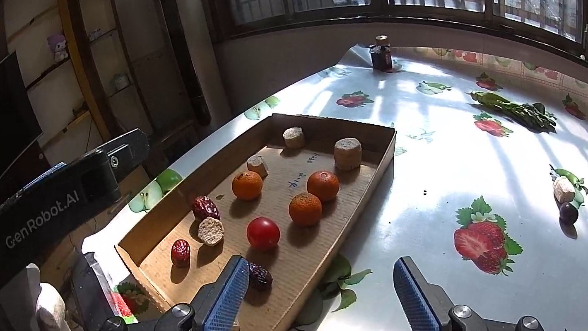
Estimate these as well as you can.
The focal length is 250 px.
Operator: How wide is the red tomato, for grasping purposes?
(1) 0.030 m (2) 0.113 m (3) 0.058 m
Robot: 1
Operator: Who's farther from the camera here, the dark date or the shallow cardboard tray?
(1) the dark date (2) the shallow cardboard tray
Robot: 2
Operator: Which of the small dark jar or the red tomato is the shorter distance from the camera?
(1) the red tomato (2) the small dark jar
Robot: 1
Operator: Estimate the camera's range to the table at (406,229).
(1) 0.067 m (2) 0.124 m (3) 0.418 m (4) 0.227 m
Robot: 4
